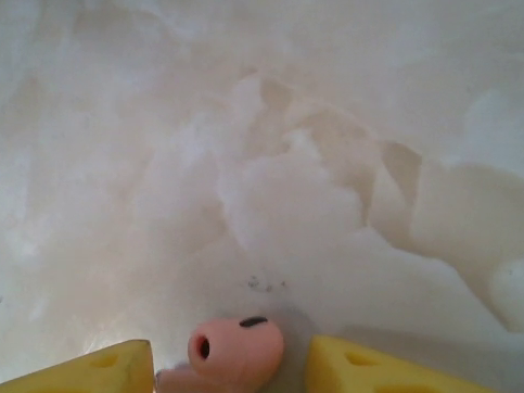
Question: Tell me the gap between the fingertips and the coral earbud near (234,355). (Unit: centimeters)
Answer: 0.7 centimeters

